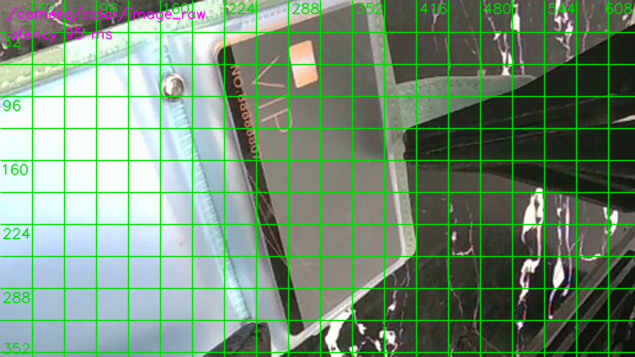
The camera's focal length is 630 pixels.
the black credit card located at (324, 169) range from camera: 7.1 inches
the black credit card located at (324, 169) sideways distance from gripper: left: 0.4 inches
